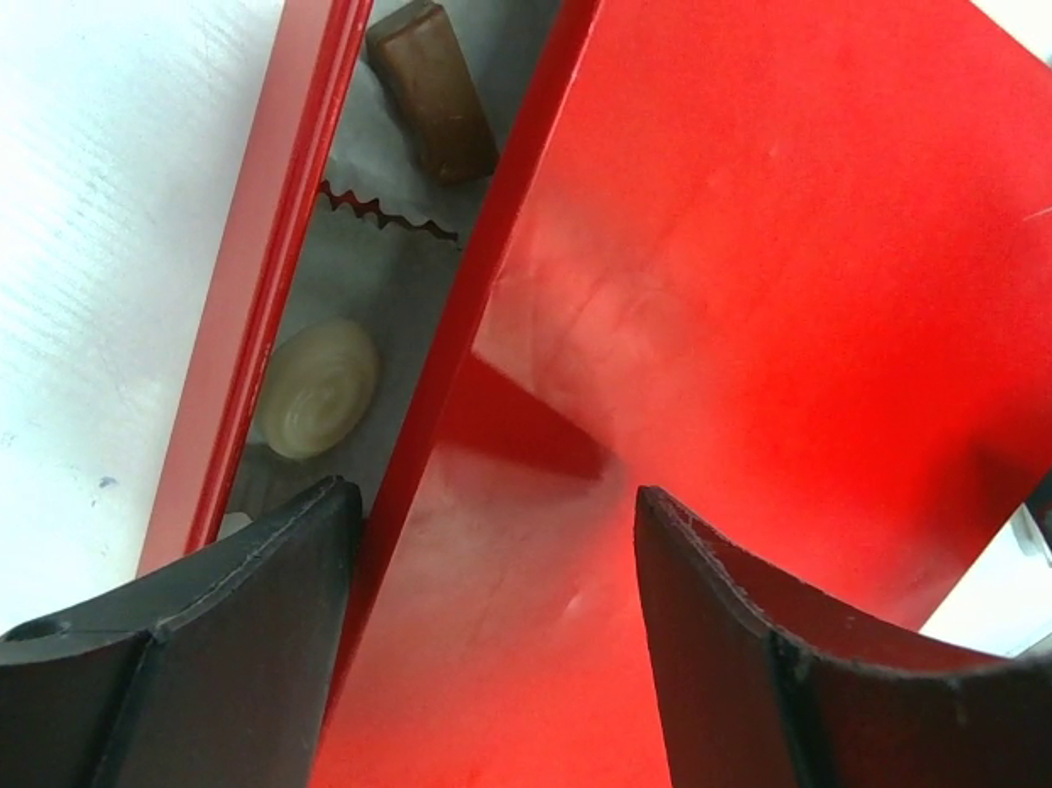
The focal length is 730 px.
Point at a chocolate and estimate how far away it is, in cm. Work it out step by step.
Pixel: (415, 51)
Endpoints: (397, 109), (471, 79)
Size in the image = √((471 − 397)² + (109 − 79)²) = 80 px
Real size ≈ 1.8 cm
Depth = focal length × real size / size in the image = 730 × 1.8 / 80 = 16.4 cm
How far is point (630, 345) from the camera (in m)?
0.138
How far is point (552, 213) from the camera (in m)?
0.119
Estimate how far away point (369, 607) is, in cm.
14.0
